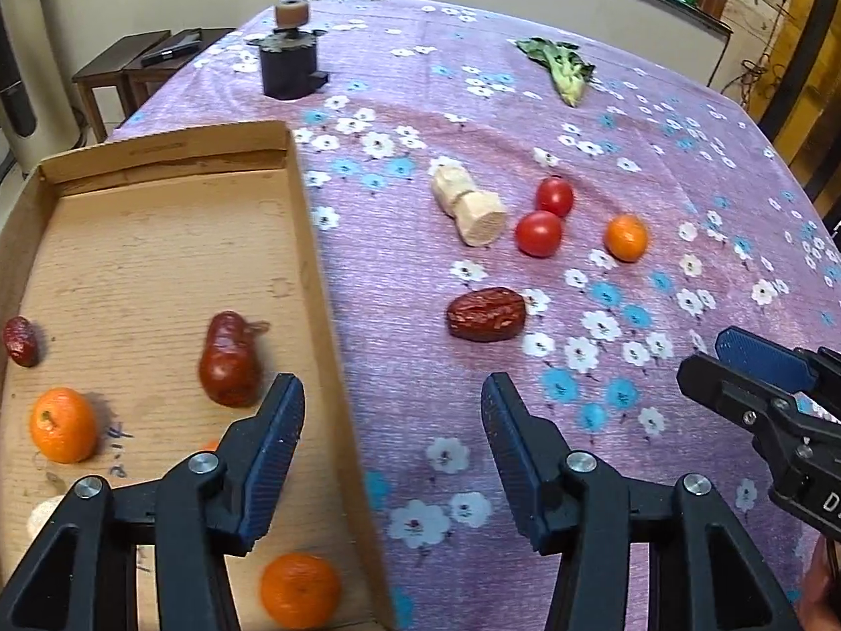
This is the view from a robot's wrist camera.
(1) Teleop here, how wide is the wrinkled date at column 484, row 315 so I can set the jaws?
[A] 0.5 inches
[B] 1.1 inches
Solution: [B] 1.1 inches
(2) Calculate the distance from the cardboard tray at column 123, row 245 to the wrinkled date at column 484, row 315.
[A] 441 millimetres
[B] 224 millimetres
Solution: [B] 224 millimetres
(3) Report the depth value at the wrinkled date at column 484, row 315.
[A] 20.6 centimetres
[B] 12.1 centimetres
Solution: [A] 20.6 centimetres
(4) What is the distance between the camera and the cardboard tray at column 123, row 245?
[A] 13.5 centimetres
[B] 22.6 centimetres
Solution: [B] 22.6 centimetres
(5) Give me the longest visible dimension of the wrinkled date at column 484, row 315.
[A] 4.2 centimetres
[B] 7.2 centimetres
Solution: [A] 4.2 centimetres
